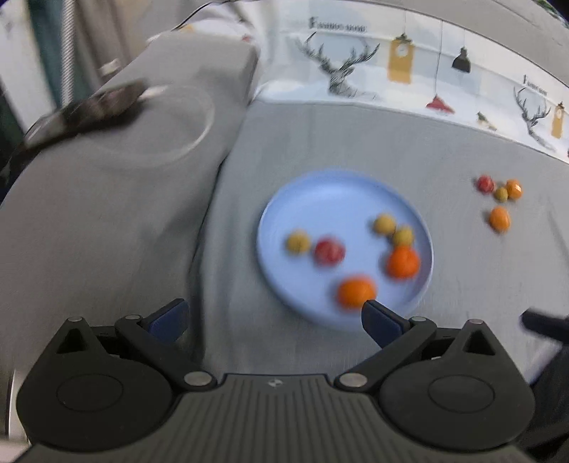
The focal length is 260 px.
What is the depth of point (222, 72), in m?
0.305
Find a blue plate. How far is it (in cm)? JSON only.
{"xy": [340, 204], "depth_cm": 32.0}
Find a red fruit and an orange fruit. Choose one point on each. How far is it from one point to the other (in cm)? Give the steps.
Red fruit: pixel (329, 251), depth ≈ 26.4 cm
Orange fruit: pixel (404, 263), depth ≈ 25.2 cm
Gap across the image ≈ 8.1 cm
Depth gap = 26.4 - 25.2 = 1.2 cm
Straight-line distance = √(gap across the image² + depth gap²) = √(8.1² + 1.2²) = 8.2 cm
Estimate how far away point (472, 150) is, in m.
0.400
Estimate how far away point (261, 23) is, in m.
0.435
